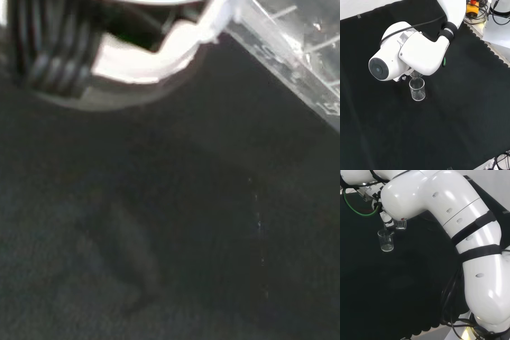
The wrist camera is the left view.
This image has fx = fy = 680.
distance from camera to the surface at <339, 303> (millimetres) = 312
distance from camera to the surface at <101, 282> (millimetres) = 274
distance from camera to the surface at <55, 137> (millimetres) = 262
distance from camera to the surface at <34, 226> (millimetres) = 263
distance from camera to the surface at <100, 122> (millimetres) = 267
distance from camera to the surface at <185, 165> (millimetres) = 281
